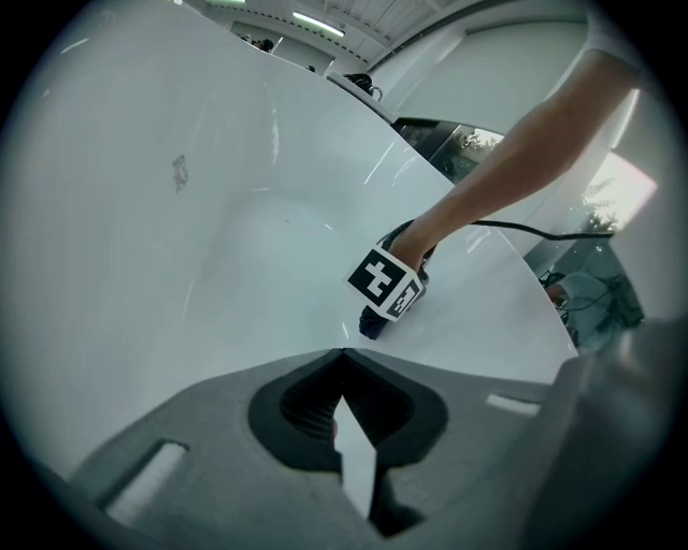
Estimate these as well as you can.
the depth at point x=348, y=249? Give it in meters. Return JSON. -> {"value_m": 0.59}
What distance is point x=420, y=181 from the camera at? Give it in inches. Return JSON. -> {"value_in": 18}
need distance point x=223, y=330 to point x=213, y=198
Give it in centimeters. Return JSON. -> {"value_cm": 39}
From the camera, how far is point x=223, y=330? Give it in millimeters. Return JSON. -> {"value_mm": 265}
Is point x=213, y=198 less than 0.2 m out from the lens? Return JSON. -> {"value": false}
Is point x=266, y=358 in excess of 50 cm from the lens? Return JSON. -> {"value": false}
